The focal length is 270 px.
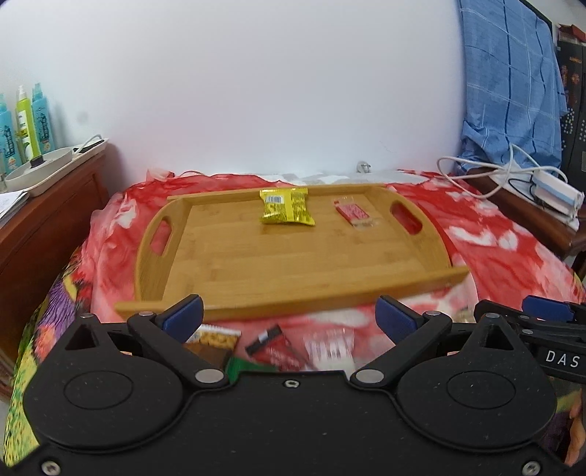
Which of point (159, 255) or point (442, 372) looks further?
point (159, 255)

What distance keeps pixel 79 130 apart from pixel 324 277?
0.702 m

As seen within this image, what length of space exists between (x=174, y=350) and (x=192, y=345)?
0.161m

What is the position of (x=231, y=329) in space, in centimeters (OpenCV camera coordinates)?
(-5.5, 9.1, 23.6)

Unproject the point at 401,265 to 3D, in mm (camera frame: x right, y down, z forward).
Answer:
(131, 41, 304)

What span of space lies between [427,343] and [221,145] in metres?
0.628

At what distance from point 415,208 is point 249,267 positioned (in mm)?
242

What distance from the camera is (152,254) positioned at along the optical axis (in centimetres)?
28.7

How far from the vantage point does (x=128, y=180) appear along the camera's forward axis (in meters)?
0.616

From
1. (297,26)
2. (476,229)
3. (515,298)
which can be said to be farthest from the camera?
(297,26)

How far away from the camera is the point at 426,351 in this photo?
7.1cm

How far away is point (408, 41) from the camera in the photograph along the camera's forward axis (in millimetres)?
517

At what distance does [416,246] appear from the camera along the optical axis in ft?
1.062

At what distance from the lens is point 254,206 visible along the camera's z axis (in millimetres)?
430

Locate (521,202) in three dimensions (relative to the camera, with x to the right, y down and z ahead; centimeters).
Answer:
(52.1, -6.5, 45.4)

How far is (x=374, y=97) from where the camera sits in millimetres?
595

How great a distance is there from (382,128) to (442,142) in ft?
0.679

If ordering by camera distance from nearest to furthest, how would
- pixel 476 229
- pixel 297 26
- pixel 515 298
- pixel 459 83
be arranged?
pixel 515 298 → pixel 476 229 → pixel 297 26 → pixel 459 83

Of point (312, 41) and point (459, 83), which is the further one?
point (459, 83)

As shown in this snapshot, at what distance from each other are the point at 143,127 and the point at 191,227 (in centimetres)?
36.6

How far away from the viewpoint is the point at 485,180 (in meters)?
0.547

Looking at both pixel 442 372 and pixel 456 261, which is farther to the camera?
pixel 456 261

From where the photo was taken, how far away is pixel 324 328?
0.236 meters
